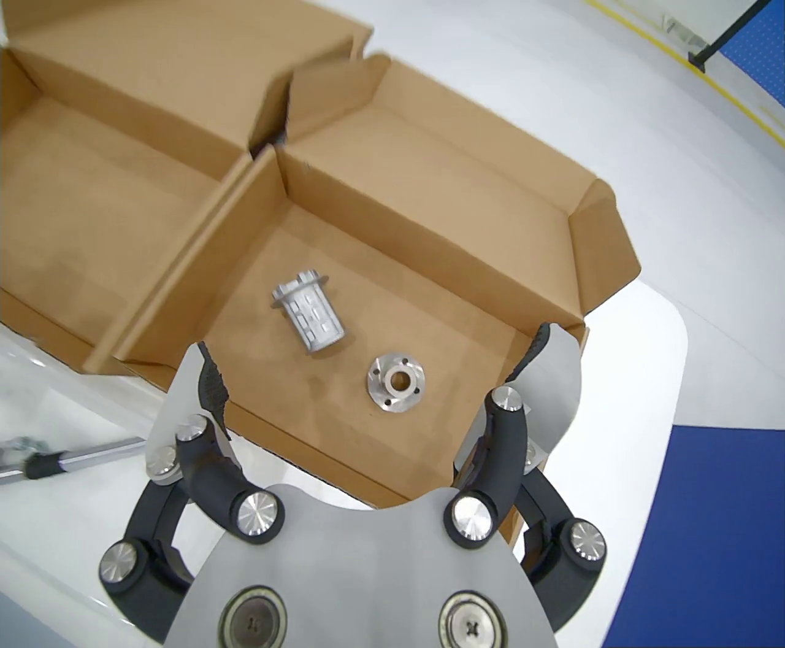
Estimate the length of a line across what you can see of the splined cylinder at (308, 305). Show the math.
Physical span: about 6.3 cm
Edges: (292, 279), (332, 344)
Span in the image = sqrt((332 - 292)^2 + (344 - 279)^2) = 76 px
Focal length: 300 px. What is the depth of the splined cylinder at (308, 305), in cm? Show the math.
Depth = focal length * physical span / span in the image = 300 * 6.3 / 76 = 24.9 cm
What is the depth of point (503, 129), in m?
0.38
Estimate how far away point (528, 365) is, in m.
0.09
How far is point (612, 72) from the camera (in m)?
1.63
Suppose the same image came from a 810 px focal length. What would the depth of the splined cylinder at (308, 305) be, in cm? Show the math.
Depth = focal length * physical span / span in the image = 810 * 6.3 / 76 = 67.1 cm
